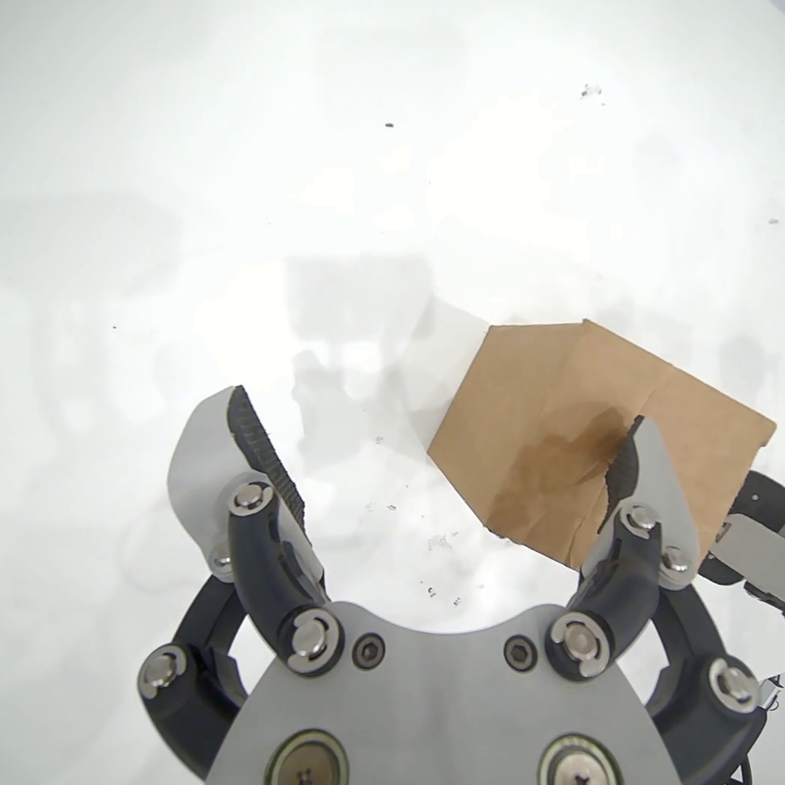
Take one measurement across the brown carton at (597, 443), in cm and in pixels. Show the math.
Actual size ~ 7.6 cm
Endpoints: (540, 551), (646, 351)
Size in the image = sqrt((646 - 540)**2 + (551 - 351)**2) = 226 px
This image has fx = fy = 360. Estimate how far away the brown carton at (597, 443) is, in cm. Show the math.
Distance = focal length * actual size / size in the image = 360 * 7.6 / 226 = 12.1 cm
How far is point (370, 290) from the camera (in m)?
0.168
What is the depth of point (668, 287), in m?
0.222
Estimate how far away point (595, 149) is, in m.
0.188
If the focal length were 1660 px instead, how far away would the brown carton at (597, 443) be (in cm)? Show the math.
Distance = focal length * actual size / size in the image = 1660 * 7.6 / 226 = 55.8 cm
